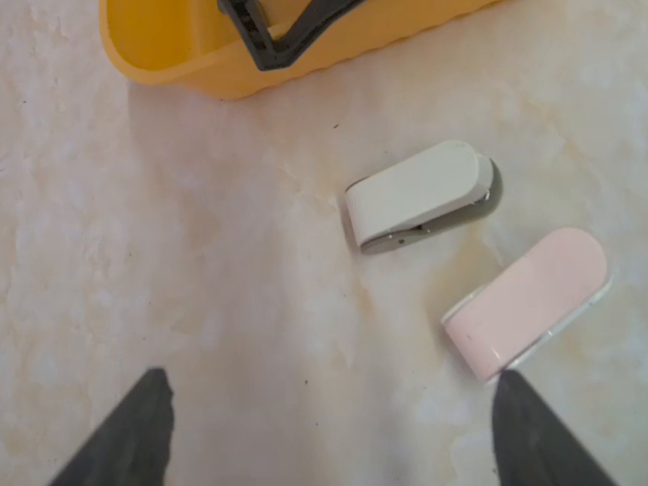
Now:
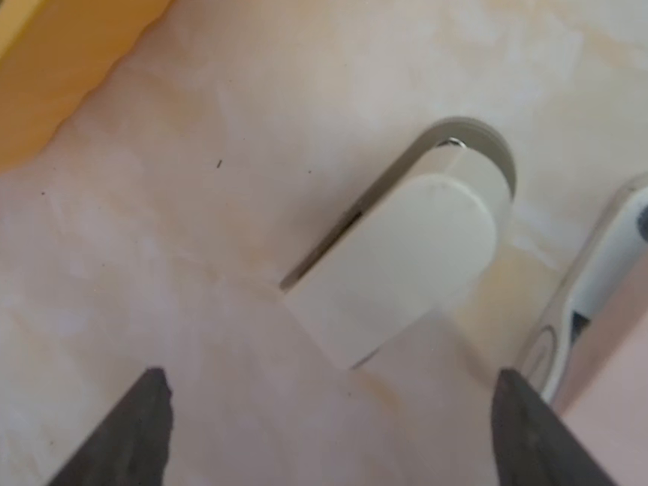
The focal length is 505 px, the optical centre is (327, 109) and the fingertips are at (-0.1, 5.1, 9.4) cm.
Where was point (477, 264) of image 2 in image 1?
[462, 192]
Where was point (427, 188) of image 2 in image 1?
[454, 145]
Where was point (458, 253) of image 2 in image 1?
[455, 182]
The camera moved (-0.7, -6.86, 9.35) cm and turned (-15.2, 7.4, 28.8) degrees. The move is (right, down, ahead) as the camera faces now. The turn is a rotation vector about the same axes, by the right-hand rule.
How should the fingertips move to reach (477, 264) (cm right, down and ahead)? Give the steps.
In image 1: (462, 192)
Lens distortion: small
Without the rotation = (462, 192) rotated by (15.2, -7.4, -28.8) degrees = (387, 4)
Shift in y = 4 - 264 = -260 px
Pixels from centre = 4 - 109 = -105 px
Depth = (focal length · move down - pixels from centre · move ahead) / shift = (505 · (-6.86) - (-105) · 9.35) / (-260) = (-3464.3 - (-981.75)) / (-260) = -2482.55 / (-260) = 9.5 cm
Right of the camera = (x - centre x) · depth / focal length = (477 - 327) · 9.5 / 505 = 2.8 cm
Down from the camera = (y - centre y) · depth / focal length = (264 - 109) · 9.5 / 505 = 2.9 cm
From the fingertips = (right, down, depth) - fingertips = (2.8, 2.9, 9.5) - (-0.1, 5.1, 9.4) = (2.9, -2.2, 0.1) cm
Would the fingertips close on that exact spot? no
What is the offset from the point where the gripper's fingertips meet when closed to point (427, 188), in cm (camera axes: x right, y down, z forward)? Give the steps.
In image 1: (454, 145)
Lens distortion: small
Without the rotation = (454, 145) rotated by (15.2, -7.4, -28.8) degrees = (360, -35)
Shift in y = -35 - 188 = -223 px
Pixels from centre = -35 - 109 = -144 px
Depth = (focal length · move down - pixels from centre · move ahead) / shift = (505 · (-6.86) - (-144) · 9.35) / (-223) = (-3464.3 - (-1346.4)) / (-223) = -2117.9 / (-223) = 9.5 cm
Right of the camera = (x - centre x) · depth / focal length = (427 - 327) · 9.5 / 505 = 1.9 cm
Down from the camera = (y - centre y) · depth / focal length = (188 - 109) · 9.5 / 505 = 1.5 cm
From the fingertips = (right, down, depth) - fingertips = (1.9, 1.5, 9.5) - (-0.1, 5.1, 9.4) = (2.0, -3.6, 0.1) cm
Would the fingertips close on that exact spot? no
